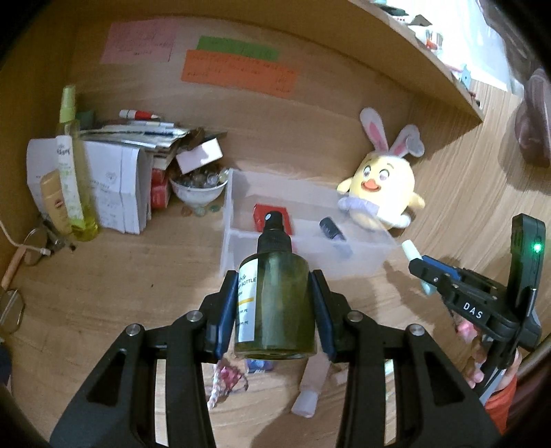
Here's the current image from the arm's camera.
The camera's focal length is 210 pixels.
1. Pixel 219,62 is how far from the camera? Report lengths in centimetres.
28.6 centimetres.
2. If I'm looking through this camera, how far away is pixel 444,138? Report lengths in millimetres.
333 millimetres.
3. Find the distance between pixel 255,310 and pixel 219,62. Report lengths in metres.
0.389 metres.
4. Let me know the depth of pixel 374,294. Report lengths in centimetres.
30.0 centimetres.
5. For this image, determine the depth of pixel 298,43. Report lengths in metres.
0.291 metres.
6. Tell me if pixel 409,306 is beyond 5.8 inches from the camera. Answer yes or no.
Yes.
